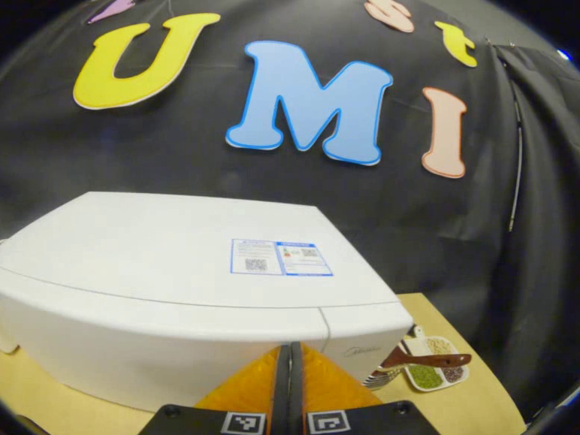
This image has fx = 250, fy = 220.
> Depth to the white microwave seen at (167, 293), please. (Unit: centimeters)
14 cm or so.
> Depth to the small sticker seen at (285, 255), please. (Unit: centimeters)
22 cm or so.
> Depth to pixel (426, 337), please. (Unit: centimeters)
42 cm or so.
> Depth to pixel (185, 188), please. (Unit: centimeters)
45 cm or so.
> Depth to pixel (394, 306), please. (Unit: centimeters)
16 cm or so.
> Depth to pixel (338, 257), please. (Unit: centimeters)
23 cm or so.
